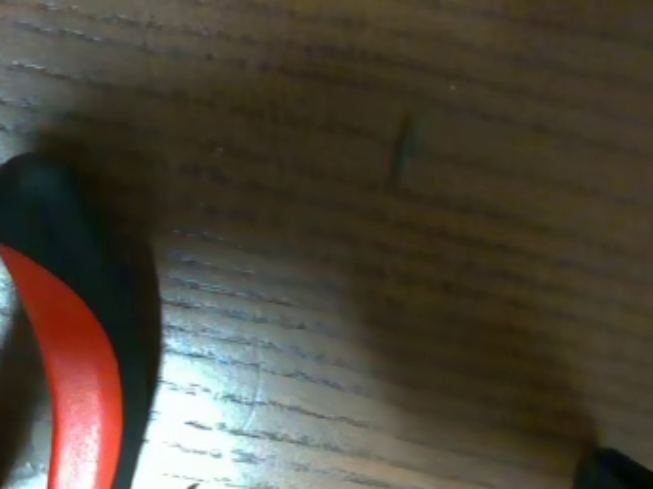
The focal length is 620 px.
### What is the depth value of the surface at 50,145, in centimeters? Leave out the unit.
7.8

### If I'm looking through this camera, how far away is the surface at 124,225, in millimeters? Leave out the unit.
82

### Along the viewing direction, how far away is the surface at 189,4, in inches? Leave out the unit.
2.9

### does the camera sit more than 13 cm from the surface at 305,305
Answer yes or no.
no

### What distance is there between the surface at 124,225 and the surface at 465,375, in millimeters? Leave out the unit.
54

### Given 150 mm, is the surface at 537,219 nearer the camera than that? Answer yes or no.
yes

